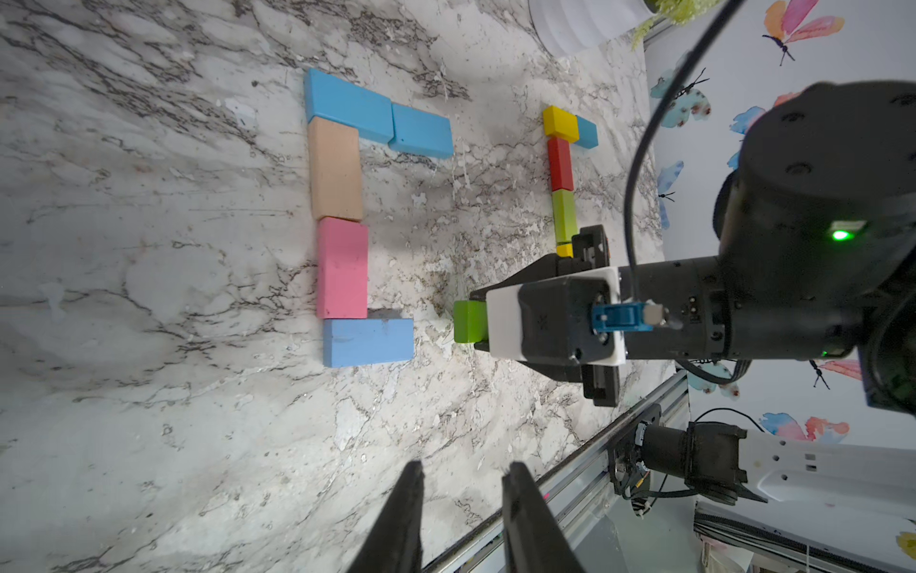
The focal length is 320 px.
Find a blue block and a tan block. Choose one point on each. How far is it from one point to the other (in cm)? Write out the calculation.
Blue block: pixel (341, 102), depth ≈ 21.7 cm
Tan block: pixel (335, 170), depth ≈ 21.1 cm
Offset across the image ≈ 4.5 cm
Depth offset = 21.7 − 21.1 = 0.6 cm
Straight-line distance = √(offset across the image² + depth offset²) = √(4.5² + 0.6²) = 4.5 cm
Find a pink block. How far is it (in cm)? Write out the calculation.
Location: (341, 235)
Opposite edges: (318, 267), (367, 268)
Span in the image = √((367 − 318)² + (268 − 267)²) = 49 px
True span ≈ 3.0 cm
Distance from the camera = focal length × true span ÷ span in the image = 320 × 3.0 ÷ 49 = 19.6 cm
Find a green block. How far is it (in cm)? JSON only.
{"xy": [469, 309], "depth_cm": 23.3}
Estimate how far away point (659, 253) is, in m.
0.663
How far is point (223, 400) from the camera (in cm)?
17.5
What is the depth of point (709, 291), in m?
0.153
